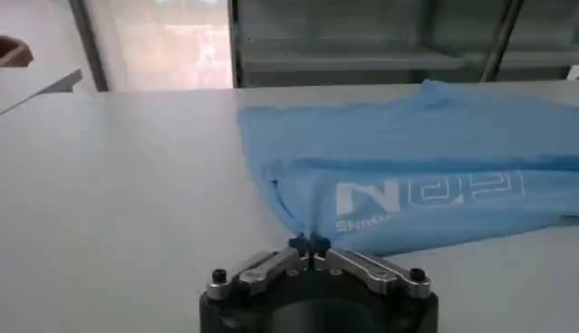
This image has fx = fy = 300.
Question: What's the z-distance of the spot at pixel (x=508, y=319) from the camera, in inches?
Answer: ~6.8 in

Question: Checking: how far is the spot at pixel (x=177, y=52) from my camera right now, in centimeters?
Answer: ~153.0 cm

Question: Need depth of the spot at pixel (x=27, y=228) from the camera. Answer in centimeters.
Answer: ~23.4 cm

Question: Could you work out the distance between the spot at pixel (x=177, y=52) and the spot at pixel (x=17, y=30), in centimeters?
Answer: ~71.3 cm

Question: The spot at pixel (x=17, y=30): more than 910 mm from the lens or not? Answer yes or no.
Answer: Yes

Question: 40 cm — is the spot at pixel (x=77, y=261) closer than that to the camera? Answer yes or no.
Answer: Yes

